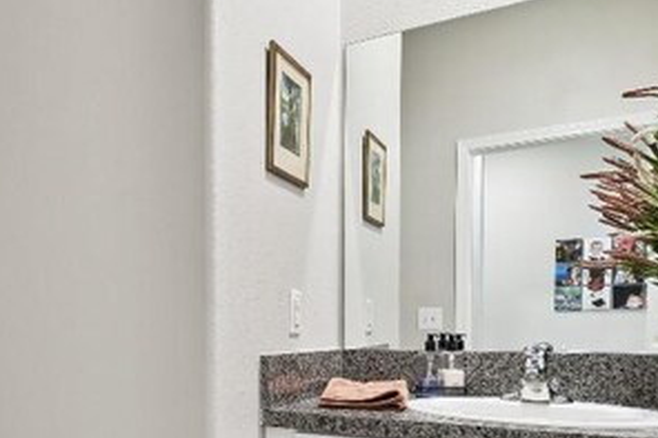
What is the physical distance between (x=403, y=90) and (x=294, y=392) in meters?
0.91

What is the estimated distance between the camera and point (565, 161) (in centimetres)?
189

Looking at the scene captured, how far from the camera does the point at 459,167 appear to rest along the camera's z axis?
2.01 m

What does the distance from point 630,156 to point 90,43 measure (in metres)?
1.23

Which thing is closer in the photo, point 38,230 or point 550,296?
point 38,230

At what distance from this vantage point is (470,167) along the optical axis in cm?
200

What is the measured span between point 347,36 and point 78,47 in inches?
32.9

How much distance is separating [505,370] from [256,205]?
0.80 metres

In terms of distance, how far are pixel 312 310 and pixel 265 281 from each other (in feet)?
0.90

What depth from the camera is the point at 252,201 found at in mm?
1489

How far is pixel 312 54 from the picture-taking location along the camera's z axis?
189 centimetres

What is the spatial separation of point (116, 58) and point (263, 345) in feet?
2.30

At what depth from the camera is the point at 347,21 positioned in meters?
2.10

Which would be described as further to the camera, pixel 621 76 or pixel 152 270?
pixel 621 76

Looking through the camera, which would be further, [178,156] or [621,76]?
[621,76]

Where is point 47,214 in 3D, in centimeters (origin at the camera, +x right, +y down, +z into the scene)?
(-64, -2, 151)

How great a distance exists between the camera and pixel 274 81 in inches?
63.2

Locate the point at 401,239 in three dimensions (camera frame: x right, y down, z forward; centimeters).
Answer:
(19, 6, 200)

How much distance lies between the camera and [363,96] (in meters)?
2.07

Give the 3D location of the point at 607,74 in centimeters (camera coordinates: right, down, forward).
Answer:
(64, -33, 187)

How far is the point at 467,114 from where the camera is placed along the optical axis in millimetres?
2011
